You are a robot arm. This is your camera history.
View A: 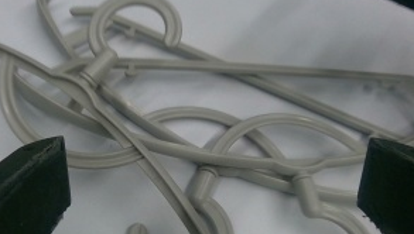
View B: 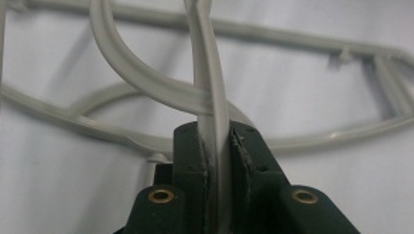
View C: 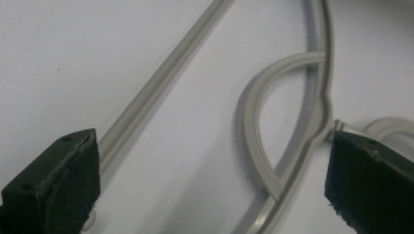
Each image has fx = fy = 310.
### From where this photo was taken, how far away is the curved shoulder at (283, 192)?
16.7 cm

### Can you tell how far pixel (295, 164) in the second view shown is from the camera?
19.0 cm

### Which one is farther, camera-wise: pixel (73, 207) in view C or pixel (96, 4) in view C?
Pixel (96, 4) in view C

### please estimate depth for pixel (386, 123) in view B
20.7 cm

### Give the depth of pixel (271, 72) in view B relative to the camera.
21.7 cm

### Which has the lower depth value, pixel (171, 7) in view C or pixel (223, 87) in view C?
Pixel (223, 87) in view C

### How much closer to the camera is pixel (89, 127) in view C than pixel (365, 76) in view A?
15.5 cm

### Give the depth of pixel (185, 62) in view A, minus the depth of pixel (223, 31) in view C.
4.5 cm

